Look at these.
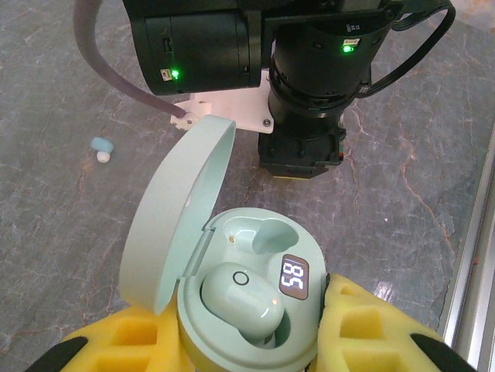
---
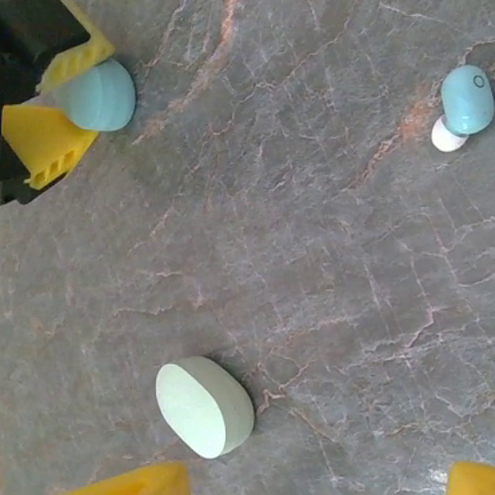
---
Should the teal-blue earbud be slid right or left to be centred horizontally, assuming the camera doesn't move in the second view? Left
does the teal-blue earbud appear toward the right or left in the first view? Left
